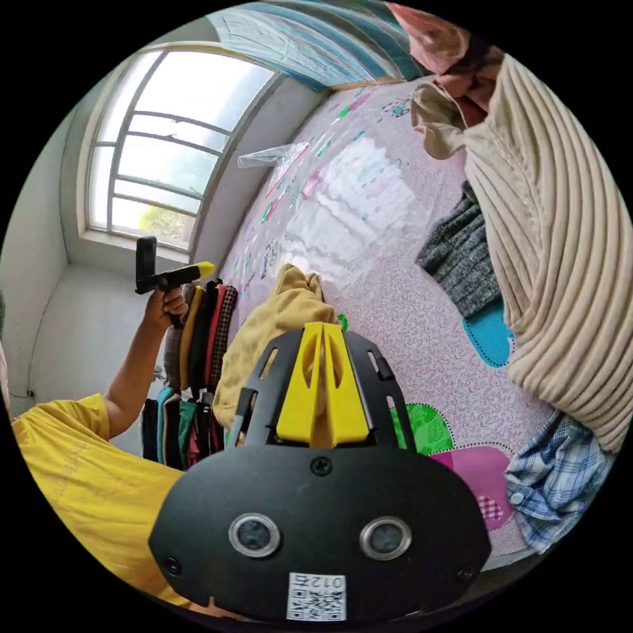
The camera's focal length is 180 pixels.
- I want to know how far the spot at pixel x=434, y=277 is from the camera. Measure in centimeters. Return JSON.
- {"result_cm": 20.5}
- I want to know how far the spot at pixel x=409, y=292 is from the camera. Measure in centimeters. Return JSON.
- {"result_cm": 23.8}
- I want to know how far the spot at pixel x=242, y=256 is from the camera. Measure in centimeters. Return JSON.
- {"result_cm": 120.2}
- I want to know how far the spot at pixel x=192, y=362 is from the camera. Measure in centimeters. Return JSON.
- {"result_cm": 85.3}
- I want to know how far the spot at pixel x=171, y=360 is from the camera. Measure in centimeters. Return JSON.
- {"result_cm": 81.5}
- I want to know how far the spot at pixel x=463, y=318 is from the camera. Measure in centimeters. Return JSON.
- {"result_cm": 17.4}
